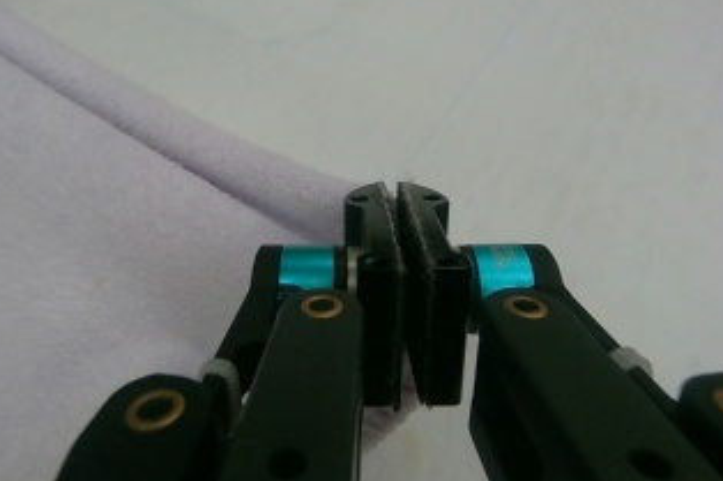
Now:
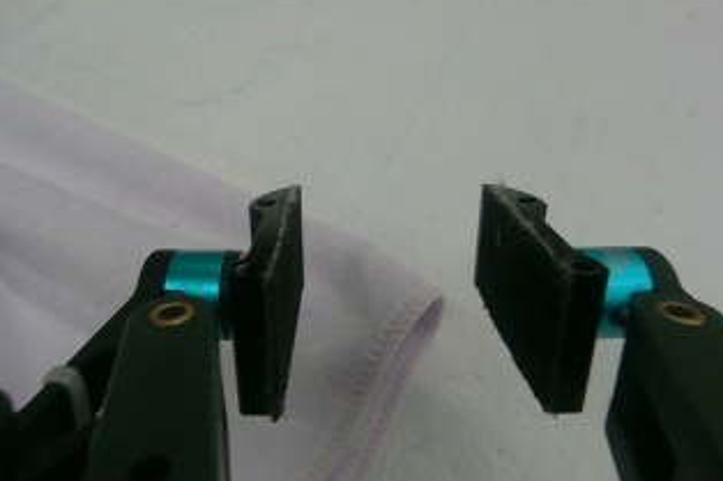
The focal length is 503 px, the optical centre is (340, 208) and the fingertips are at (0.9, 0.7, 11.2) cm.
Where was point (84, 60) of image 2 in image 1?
out of view
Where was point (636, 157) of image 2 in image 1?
[684, 129]
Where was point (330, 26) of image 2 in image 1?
out of view
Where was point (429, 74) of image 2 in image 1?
[492, 39]
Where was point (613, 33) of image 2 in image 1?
[671, 21]
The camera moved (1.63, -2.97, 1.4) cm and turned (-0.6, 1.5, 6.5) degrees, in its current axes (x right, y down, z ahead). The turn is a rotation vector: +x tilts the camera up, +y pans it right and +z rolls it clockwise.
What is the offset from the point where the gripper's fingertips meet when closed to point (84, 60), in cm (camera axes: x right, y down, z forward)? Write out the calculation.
Same point in image 1: out of view, so can't triangulate
Depth ~ 23.7 cm
Right of the camera = (x - centre x) * depth / focal length = (84 - 340) * 23.7 / 503 = -12.1 cm
Down from the camera = (y - centre y) * depth / focal length = (60 - 208) * 23.7 / 503 = -7.0 cm
Offset = (right, down, depth) - fingertips = (-12.1, -7.0, 23.7) - (0.9, 0.7, 11.2) = (-13.0, -7.7, 12.5) cm
Would closing now pinch that exact spot? no
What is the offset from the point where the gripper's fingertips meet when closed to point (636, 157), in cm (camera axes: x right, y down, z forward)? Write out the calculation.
Same point in image 1: (684, 129)
Lens distortion: small
Without the rotation = (684, 129) rotated by (0.6, -1.5, -6.5) degrees = (655, 88)
Parallax in y = 88 - 157 = -69 px
Pixels from centre = 88 - 208 = -120 px
Depth = (focal length * move down - pixels from centre * move ahead) / parallax = (503 * (-2.97) - (-120) * 1.4) / (-69) = (-1493.91 - (-168)) / (-69) = -1325.91 / (-69) = 19.2 cm
Right of the camera ~ 11.5 cm
Down from the camera ~ -2.0 cm
Offset = (right, down, depth) - fingertips = (11.5, -2.0, 19.2) - (0.9, 0.7, 11.2) = (10.6, -2.7, 8.0) cm
Would closing now pinch that exact spot? no
